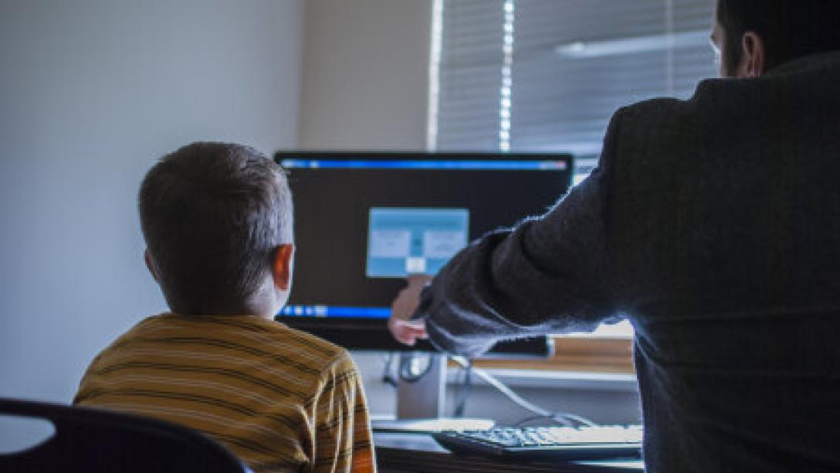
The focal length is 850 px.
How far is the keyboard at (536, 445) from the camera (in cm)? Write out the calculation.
Endpoints: (441, 446), (642, 442)
Real span ≈ 25.9 cm
Span in the image = √((642 - 441)² + (446 - 442)²) = 201 px
Distance = focal length · real span / span in the image = 850 · 25.9 / 201 = 109.5 cm
